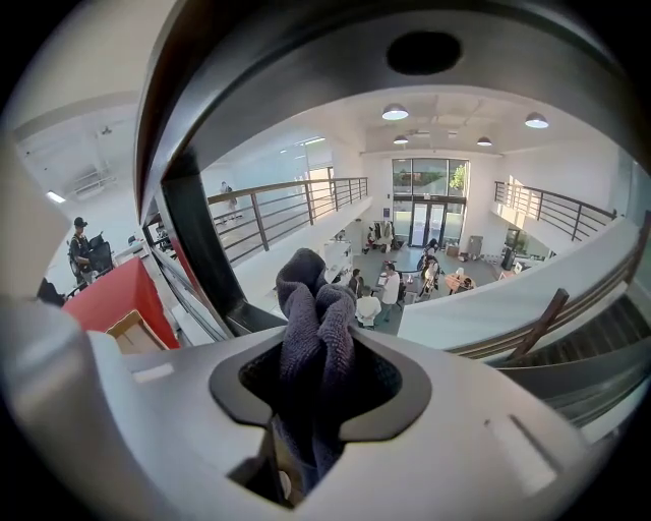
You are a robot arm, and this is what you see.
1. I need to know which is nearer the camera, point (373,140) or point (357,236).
point (373,140)
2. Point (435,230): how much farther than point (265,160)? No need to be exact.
4 feet
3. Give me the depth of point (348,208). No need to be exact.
15 feet
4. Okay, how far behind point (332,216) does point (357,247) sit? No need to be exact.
14 feet
